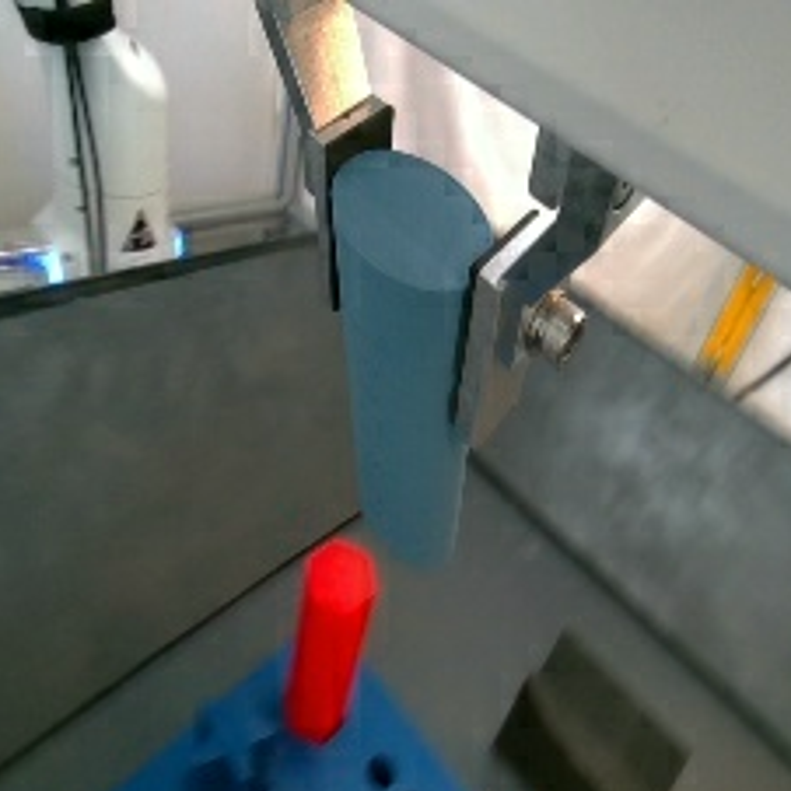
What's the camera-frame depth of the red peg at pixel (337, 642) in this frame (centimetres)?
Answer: About 31.2 centimetres.
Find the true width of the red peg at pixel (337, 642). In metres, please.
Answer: 0.039 metres, roughly.
